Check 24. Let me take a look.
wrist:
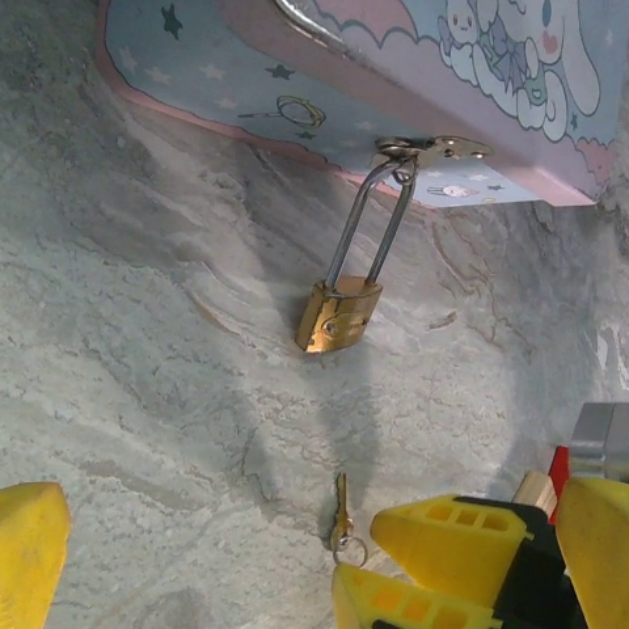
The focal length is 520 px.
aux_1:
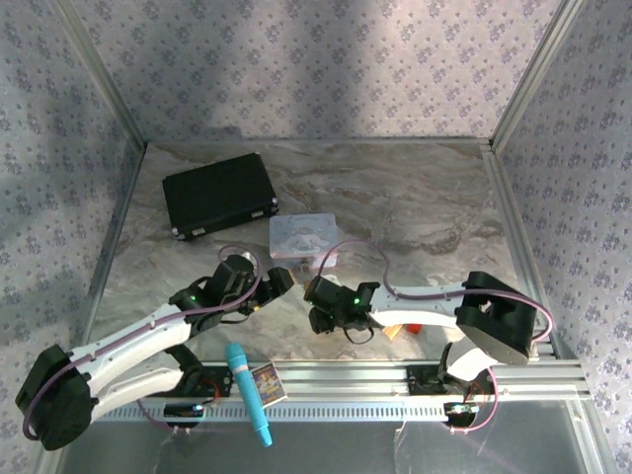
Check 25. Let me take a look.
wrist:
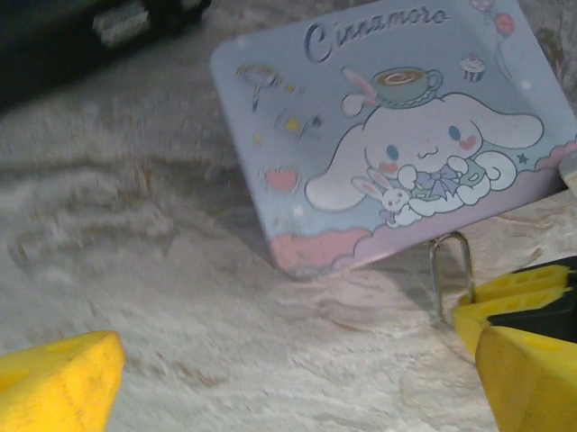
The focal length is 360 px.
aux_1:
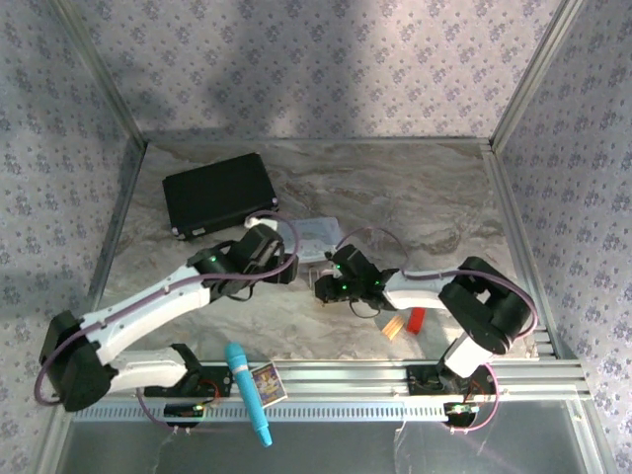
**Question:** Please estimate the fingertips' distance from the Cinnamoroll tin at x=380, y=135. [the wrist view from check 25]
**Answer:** roughly 0.118 m

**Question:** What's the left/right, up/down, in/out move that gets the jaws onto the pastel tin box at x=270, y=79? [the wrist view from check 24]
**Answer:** 0.009 m left, 0.070 m up, 0.062 m forward

